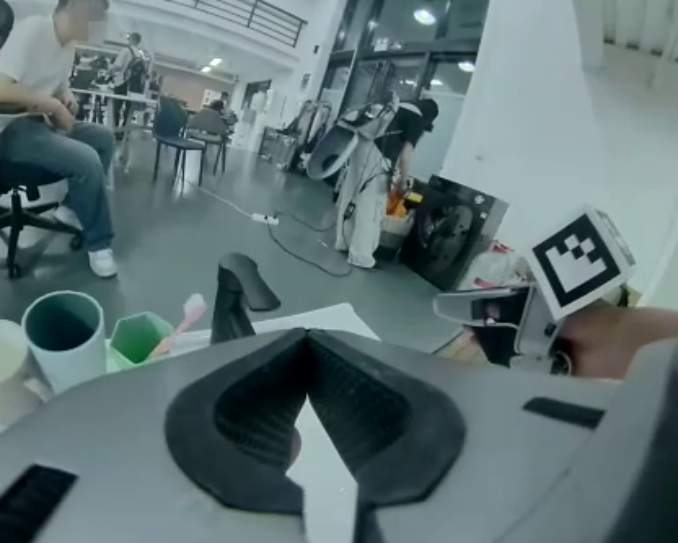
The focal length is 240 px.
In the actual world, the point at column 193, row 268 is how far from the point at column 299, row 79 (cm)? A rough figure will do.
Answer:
The distance of the point at column 193, row 268 from the point at column 299, row 79 is about 518 cm.
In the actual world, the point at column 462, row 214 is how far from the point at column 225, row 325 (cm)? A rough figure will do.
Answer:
The distance of the point at column 462, row 214 from the point at column 225, row 325 is about 194 cm.
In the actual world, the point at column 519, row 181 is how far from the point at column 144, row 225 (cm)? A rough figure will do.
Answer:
The distance of the point at column 519, row 181 from the point at column 144, row 225 is about 320 cm.
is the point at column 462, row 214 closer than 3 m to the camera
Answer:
Yes
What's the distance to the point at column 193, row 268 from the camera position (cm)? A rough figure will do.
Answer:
In this image, the depth of the point at column 193, row 268 is roughly 116 cm.
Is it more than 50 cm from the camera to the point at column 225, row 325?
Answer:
No
